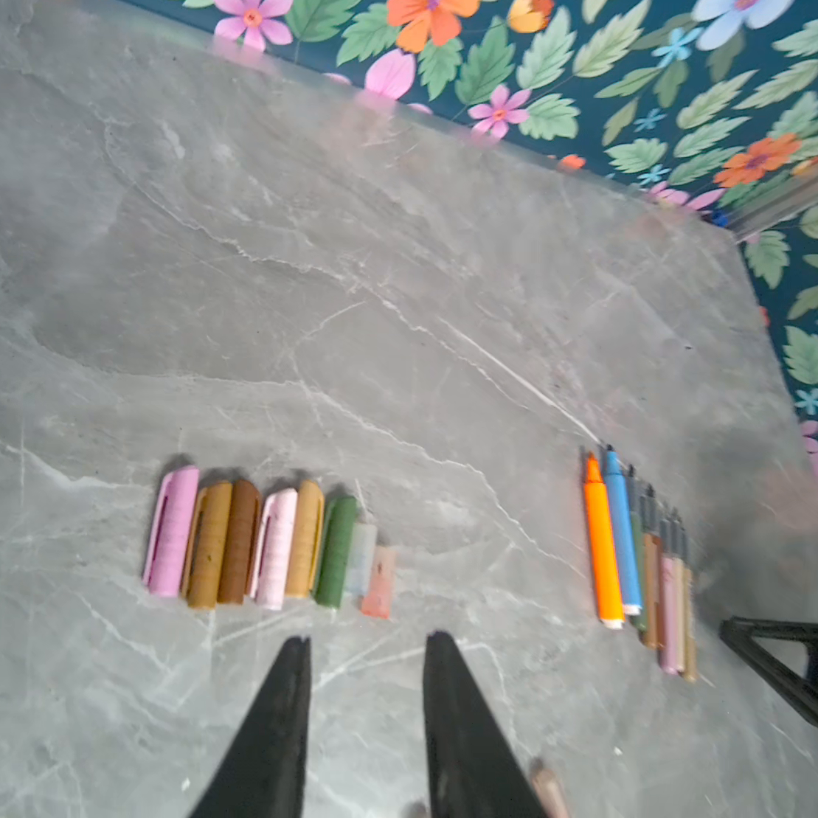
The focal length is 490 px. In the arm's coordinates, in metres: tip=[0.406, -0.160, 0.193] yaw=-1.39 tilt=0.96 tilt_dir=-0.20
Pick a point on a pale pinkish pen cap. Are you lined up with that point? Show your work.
Pale pinkish pen cap: pixel (167, 549)
Spot straight below the gripper: (192, 632)
Gap right in the image ≈ -0.018 m
Gap up in the image ≈ 0.035 m
Image right, in the arm's axes = (cos(yaw), sin(yaw)) = (cos(-1.39), sin(-1.39)) = (0.180, -0.984)
Image up, in the arm's axes = (-sin(yaw), cos(yaw)) = (0.984, 0.180)
Move = gap right × image right + gap up × image up = -0.018 × (0.180, -0.984) + 0.035 × (0.984, 0.180) = (0.031, 0.024) m
Target = tip + move = (0.406, -0.160) + (0.031, 0.024) = (0.437, -0.136) m
Distance to move = √(0.031² + 0.024²) = 0.039 m
Lined up (within 0.02 m)? 0.039 ≥ 0.02, so no
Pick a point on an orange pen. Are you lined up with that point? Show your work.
Orange pen: pixel (594, 490)
Spot straight below the gripper: (192, 632)
Gap right in the image ≈ 0.294 m
Gap up in the image ≈ 0.086 m
Image right, in the arm's axes = (cos(yaw), sin(yaw)) = (cos(-1.39), sin(-1.39)) = (0.180, -0.984)
Image up, in the arm's axes = (-sin(yaw), cos(yaw)) = (0.984, 0.180)
Move = gap right × image right + gap up × image up = 0.294 × (0.180, -0.984) + 0.086 × (0.984, 0.180) = (0.138, -0.274) m
Target = tip + move = (0.406, -0.160) + (0.138, -0.274) = (0.544, -0.434) m
Distance to move = √(0.138² + (-0.274)²) = 0.307 m
Lined up (within 0.02 m)? 0.307 ≥ 0.02, so no
